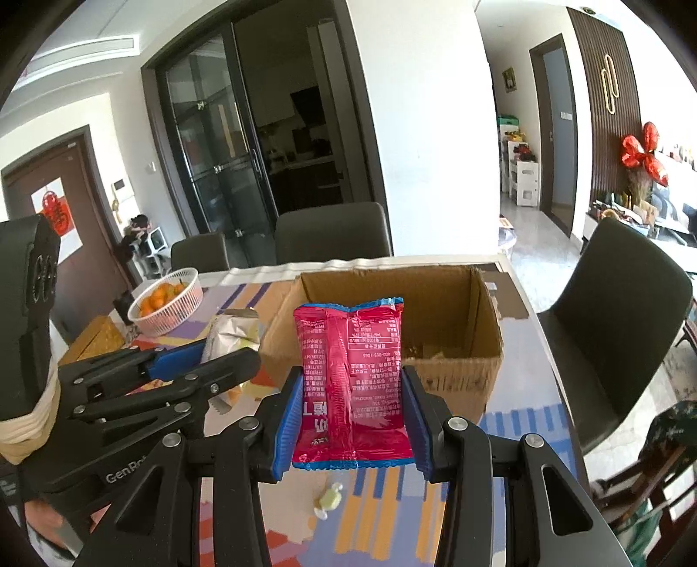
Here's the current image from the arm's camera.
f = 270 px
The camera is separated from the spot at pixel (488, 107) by 0.897 m.
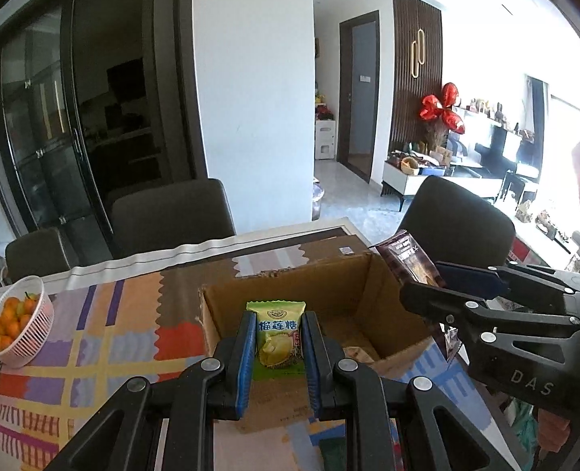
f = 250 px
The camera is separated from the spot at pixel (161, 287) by 0.470 m.
